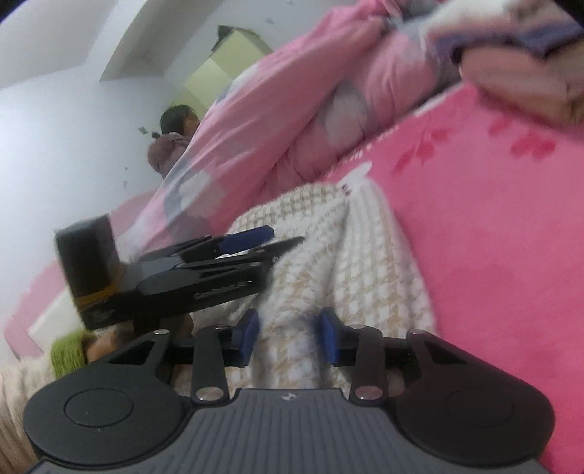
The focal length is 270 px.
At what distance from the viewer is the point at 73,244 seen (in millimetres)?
142

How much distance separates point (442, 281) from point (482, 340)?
0.217 ft

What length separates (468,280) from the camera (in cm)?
16.3

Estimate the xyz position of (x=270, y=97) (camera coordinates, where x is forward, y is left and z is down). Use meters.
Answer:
(0.538, 0.055, -0.358)

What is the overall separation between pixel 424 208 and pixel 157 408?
0.961ft

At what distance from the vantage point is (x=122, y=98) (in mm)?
1827

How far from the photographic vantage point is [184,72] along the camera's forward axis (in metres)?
2.116

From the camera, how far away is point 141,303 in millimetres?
168

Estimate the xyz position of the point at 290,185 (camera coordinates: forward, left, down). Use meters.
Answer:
(0.702, 0.013, -0.188)

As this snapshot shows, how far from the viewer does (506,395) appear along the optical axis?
0.050 meters

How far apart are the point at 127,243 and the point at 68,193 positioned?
105.2 centimetres

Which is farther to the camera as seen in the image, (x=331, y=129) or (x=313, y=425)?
(x=331, y=129)

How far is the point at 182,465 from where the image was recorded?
0.037 metres

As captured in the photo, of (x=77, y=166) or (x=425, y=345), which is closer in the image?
(x=425, y=345)

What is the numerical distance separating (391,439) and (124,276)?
0.212 m

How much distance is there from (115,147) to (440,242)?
229.5 cm

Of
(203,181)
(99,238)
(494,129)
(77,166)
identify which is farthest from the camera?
(77,166)

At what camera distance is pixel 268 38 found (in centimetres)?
169.0

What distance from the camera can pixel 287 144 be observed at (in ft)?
2.049

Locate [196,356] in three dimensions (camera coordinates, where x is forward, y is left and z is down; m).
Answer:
(0.078, 0.031, 0.031)

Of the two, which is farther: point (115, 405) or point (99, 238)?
point (99, 238)

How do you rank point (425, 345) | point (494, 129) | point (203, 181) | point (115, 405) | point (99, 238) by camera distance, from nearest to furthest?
point (115, 405) < point (425, 345) < point (99, 238) < point (494, 129) < point (203, 181)

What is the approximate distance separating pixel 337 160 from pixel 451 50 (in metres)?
0.413
